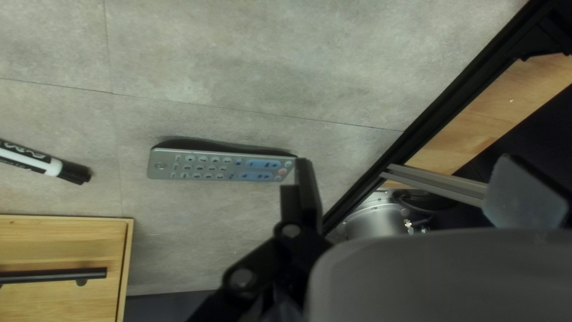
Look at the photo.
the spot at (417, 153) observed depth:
415 millimeters
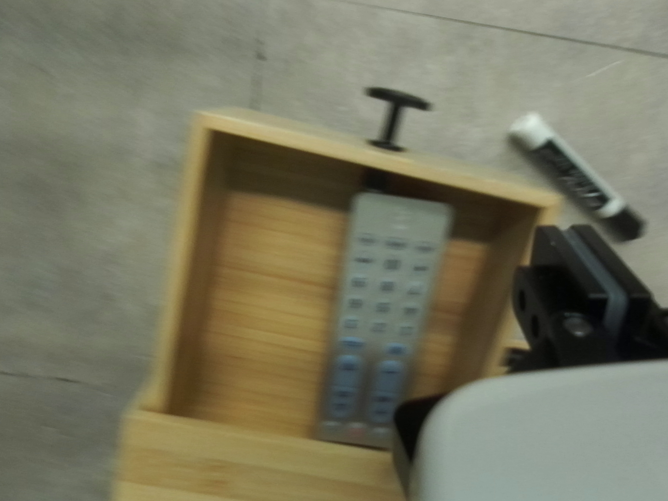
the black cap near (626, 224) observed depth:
346 millimeters
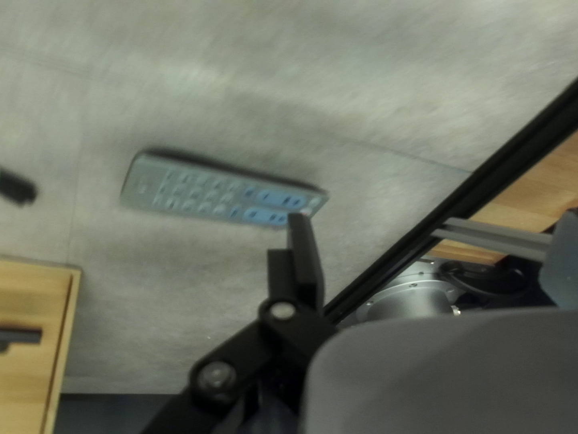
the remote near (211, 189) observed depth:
303 millimeters
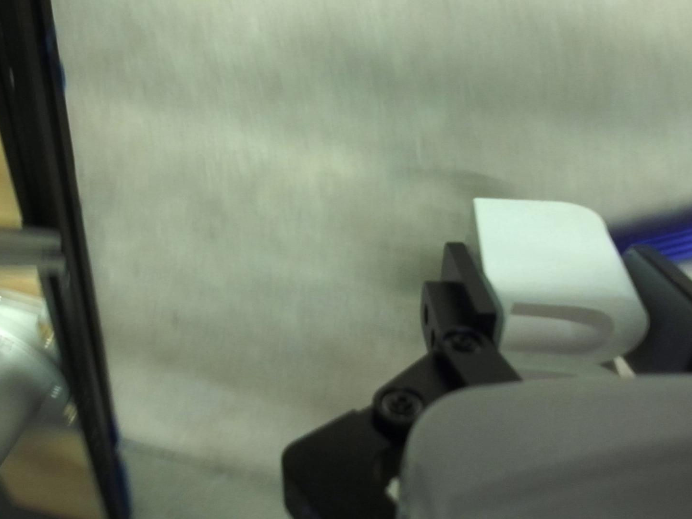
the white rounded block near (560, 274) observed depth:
153 millimeters
